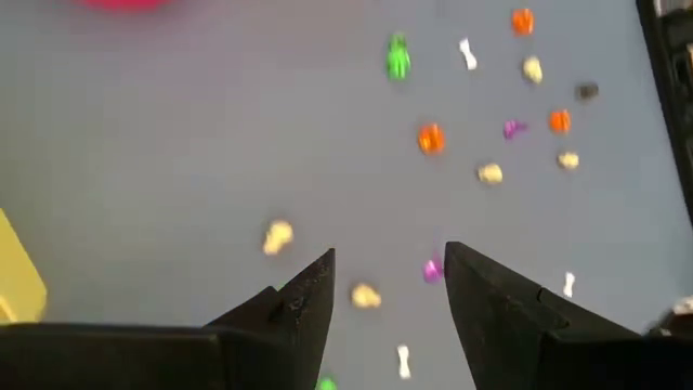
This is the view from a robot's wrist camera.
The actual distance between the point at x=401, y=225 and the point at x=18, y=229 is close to 25.1 centimeters.
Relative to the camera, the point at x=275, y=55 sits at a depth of 25.4 centimeters.
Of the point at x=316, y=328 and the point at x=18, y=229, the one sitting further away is the point at x=18, y=229.
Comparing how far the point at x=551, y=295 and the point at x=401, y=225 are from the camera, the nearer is the point at x=551, y=295.
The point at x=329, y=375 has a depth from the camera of 27.1 centimeters.
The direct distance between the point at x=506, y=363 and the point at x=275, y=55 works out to 24.4 centimeters.
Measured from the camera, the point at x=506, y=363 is 7.1 centimeters away.
